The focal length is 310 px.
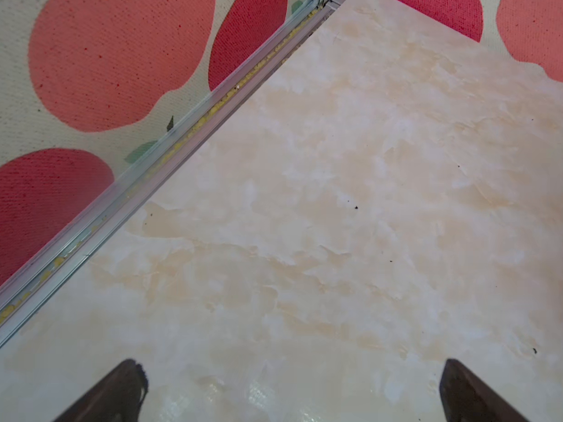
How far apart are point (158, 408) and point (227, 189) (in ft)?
0.522

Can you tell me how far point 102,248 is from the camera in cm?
24.3

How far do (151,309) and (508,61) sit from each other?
54.0cm

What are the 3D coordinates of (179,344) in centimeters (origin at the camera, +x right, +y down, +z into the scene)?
(-7.1, 8.7, 22.2)

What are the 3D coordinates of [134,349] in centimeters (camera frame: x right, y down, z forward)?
(-10.0, 8.8, 21.7)

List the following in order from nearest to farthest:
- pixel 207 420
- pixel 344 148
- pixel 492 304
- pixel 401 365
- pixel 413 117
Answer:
pixel 207 420, pixel 401 365, pixel 492 304, pixel 344 148, pixel 413 117

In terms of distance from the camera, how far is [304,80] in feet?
1.162

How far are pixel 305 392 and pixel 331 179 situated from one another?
0.558 feet

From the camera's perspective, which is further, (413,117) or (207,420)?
(413,117)

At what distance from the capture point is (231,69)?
0.402 metres

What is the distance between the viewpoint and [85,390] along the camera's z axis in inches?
8.04

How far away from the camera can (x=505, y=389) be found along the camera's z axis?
0.234 meters

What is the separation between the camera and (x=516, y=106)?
0.384 meters

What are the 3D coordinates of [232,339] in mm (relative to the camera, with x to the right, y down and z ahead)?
(-35, 86, 227)

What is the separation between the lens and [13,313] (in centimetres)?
23.9

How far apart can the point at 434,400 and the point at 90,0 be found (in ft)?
1.153

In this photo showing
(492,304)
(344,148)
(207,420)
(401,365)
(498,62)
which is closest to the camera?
(207,420)

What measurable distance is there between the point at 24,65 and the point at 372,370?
299mm

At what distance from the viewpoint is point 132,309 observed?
0.228m

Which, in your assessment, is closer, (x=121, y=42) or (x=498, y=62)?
(x=121, y=42)

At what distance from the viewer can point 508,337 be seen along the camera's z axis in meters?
0.252

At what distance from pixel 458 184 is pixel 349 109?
139 mm

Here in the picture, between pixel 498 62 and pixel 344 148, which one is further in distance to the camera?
pixel 498 62
